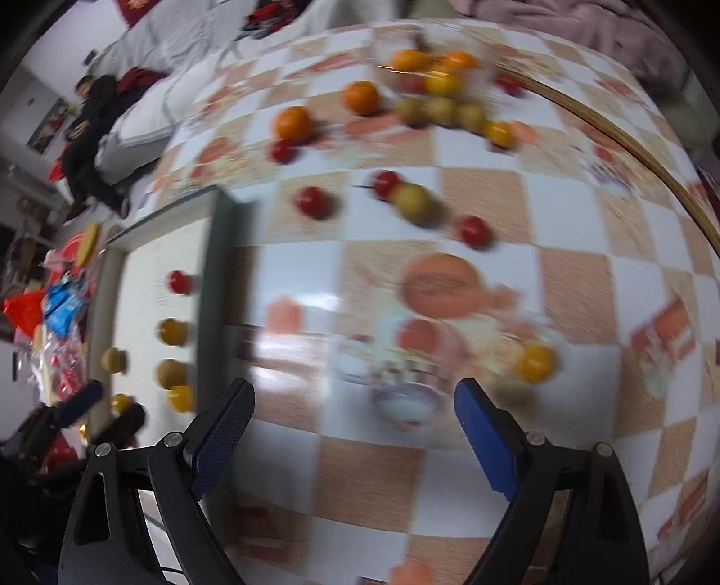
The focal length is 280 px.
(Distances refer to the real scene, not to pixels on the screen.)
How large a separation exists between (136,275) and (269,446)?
24.2cm

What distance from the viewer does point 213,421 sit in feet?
0.252

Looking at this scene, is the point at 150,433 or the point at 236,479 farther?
the point at 150,433

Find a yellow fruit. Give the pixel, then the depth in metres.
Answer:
[536,362], 0.120 metres

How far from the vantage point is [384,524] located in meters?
0.133

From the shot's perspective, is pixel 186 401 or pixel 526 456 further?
pixel 186 401

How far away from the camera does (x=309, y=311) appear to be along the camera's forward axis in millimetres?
178

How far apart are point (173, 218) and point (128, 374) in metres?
0.169

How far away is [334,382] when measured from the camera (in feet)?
0.536

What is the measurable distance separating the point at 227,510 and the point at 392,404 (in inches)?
5.83

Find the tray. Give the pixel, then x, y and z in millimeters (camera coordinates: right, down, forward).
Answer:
(224, 252), at (-99, -43, 195)

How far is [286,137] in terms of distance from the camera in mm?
205

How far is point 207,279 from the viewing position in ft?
0.568

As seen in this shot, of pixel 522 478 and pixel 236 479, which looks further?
pixel 236 479

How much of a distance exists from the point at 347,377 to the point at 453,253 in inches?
3.94

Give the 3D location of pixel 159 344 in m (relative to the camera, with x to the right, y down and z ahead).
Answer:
(-0.176, 0.034, 0.205)

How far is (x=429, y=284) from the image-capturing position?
0.162 meters

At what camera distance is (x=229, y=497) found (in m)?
0.154

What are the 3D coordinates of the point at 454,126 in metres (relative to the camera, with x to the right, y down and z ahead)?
(0.085, -0.151, 0.184)
